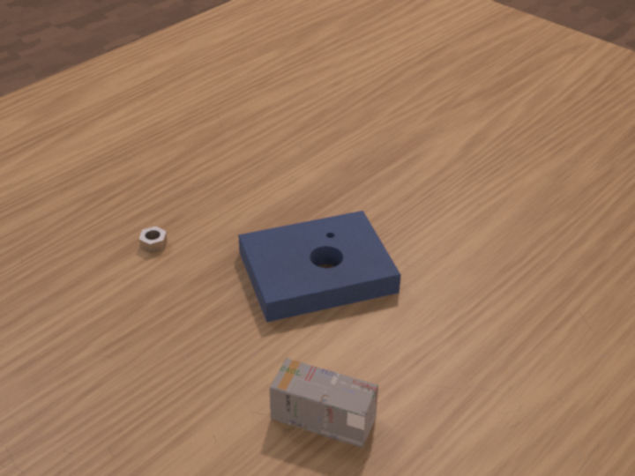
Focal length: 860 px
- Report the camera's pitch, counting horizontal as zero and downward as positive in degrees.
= 40
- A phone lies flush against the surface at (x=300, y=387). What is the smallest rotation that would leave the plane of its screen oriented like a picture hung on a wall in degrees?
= 90
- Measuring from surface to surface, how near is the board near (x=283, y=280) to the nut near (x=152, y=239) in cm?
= 6
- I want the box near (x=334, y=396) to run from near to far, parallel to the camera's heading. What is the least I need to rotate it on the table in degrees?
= 70
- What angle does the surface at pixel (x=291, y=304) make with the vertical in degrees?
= 0
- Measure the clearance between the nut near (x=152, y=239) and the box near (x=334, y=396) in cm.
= 17
